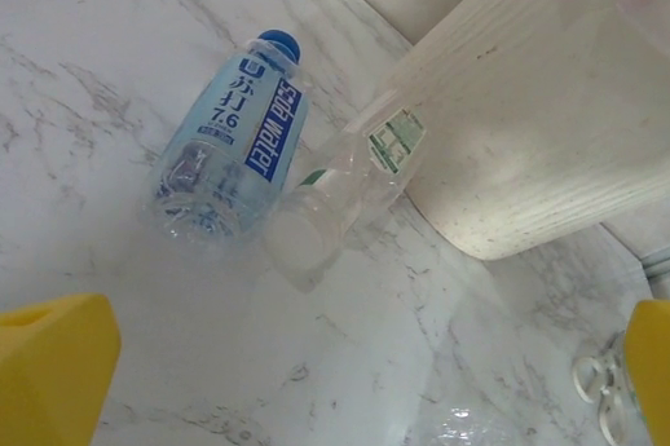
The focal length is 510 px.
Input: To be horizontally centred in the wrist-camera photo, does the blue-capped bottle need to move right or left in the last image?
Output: right
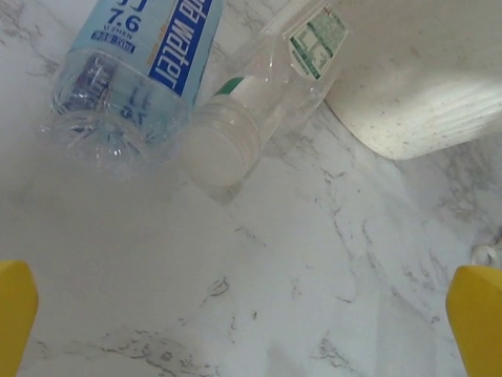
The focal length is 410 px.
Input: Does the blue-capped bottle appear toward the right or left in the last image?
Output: left
